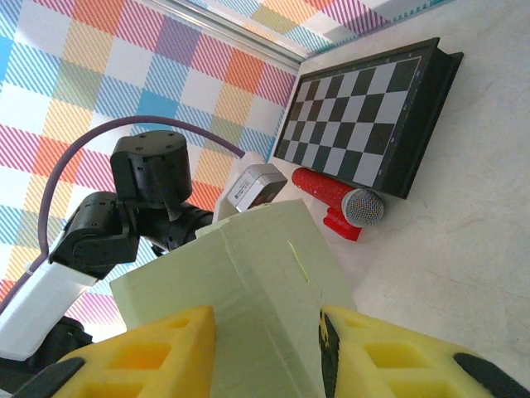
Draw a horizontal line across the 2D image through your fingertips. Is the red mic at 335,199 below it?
No.
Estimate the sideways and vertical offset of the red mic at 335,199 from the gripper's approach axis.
It's 10.1 cm to the right and 12.7 cm down in the gripper's frame.
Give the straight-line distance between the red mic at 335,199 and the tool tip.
Estimated at 37.6 cm.
